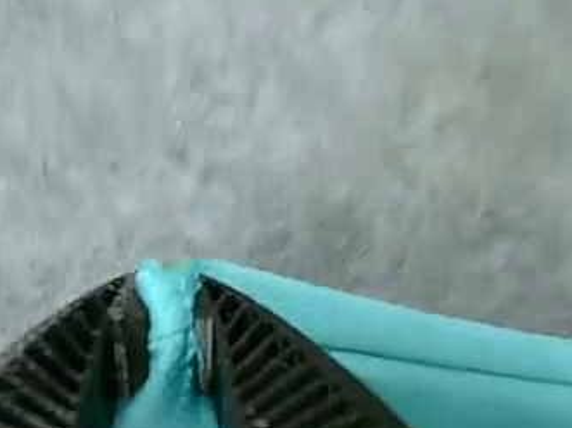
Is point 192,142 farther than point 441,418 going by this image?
Yes

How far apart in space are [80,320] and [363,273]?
4.03 inches

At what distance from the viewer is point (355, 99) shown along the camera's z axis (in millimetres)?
206

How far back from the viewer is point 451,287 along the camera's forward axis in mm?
209

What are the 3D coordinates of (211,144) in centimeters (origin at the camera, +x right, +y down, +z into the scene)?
(-1.9, -1.8, 19.8)

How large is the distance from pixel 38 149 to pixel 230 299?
0.091 metres

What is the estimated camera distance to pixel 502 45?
21.7cm

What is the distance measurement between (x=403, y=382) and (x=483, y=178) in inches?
3.60

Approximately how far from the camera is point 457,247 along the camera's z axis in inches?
8.31

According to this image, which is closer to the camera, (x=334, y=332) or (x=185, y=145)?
(x=334, y=332)

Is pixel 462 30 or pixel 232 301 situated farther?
pixel 462 30

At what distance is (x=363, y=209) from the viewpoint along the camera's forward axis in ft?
0.676

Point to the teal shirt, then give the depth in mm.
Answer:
[495, 401], 140 mm

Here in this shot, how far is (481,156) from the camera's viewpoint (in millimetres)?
214

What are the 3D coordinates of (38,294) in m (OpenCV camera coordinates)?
(-0.060, 0.020, 0.186)

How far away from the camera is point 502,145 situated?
0.216 metres

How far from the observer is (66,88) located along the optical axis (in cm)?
19.1

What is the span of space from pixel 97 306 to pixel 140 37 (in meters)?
0.096
